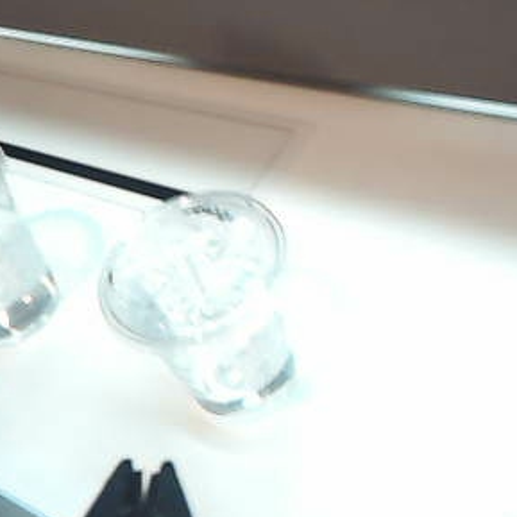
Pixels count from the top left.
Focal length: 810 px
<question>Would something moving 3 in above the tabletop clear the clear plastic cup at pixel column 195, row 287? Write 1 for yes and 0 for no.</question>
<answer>0</answer>
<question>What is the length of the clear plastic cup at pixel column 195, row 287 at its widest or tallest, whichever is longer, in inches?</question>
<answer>4.6 in</answer>
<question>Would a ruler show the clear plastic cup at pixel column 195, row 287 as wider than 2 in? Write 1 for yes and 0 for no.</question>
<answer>1</answer>
